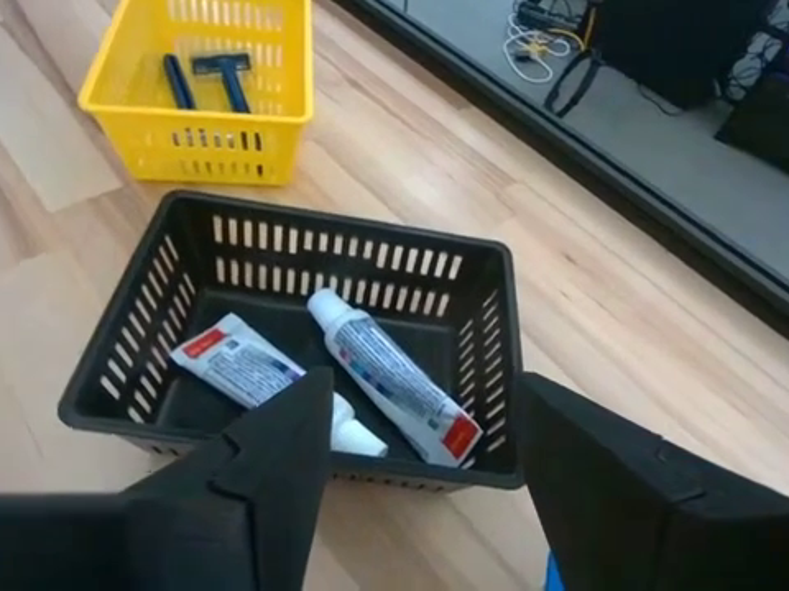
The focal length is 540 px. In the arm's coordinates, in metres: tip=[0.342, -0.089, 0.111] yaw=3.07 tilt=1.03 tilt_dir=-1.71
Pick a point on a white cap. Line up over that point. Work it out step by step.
White cap: pixel (357, 435)
Spot straight below the gripper: (371, 544)
Error right in the image ≈ -0.009 m
Error up in the image ≈ 0.035 m
Image right, in the arm's axes = (cos(yaw), sin(yaw)) = (cos(3.07), sin(3.07)) = (-0.997, 0.072)
Image up, in the arm's axes = (-sin(yaw), cos(yaw)) = (-0.072, -0.997)
Move = error right * image right + error up * image up = -0.009 * (-0.997, 0.072) + 0.035 * (-0.072, -0.997) = (0.006, -0.036) m
New position = tip + move = (0.342, -0.089) + (0.006, -0.036) = (0.348, -0.125) m
Length of the move = sqrt(0.006^2 + (-0.036)^2) = 0.036 m
Lined up before moving (within 0.02 m)? 0.036 >= 0.02, so no
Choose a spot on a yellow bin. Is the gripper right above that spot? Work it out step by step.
Yellow bin: pixel (211, 145)
Spot straight below the gripper: (371, 544)
Error right in the image ≈ -0.093 m
Error up in the image ≈ 0.186 m
Image right, in the arm's axes = (cos(yaw), sin(yaw)) = (cos(3.07), sin(3.07)) = (-0.997, 0.072)
Image up, in the arm's axes = (-sin(yaw), cos(yaw)) = (-0.072, -0.997)
Move = error right * image right + error up * image up = -0.093 * (-0.997, 0.072) + 0.186 * (-0.072, -0.997) = (0.079, -0.192) m
New position = tip + move = (0.342, -0.089) + (0.079, -0.192) = (0.421, -0.281) m
Length of the move = sqrt(0.079^2 + (-0.192)^2) = 0.208 m
Lined up (within 0.02 m)? 0.208 >= 0.02, so no
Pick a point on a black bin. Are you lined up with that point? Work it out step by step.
Black bin: pixel (232, 255)
Spot straight below the gripper: (371, 544)
Error right in the image ≈ -0.070 m
Error up in the image ≈ 0.116 m
Image right, in the arm's axes = (cos(yaw), sin(yaw)) = (cos(3.07), sin(3.07)) = (-0.997, 0.072)
Image up, in the arm's axes = (-sin(yaw), cos(yaw)) = (-0.072, -0.997)
Move = error right * image right + error up * image up = -0.070 * (-0.997, 0.072) + 0.116 * (-0.072, -0.997) = (0.061, -0.121) m
New position = tip + move = (0.342, -0.089) + (0.061, -0.121) = (0.403, -0.210) m
Length of the move = sqrt(0.061^2 + (-0.121)^2) = 0.136 m
Lined up (within 0.02 m)? 0.136 >= 0.02, so no
